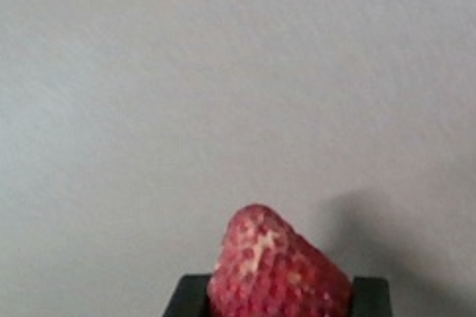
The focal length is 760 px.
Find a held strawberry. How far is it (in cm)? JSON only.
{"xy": [278, 308], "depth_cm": 13.9}
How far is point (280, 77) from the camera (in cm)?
17.9
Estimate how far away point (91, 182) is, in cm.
21.4
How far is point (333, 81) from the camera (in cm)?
17.2
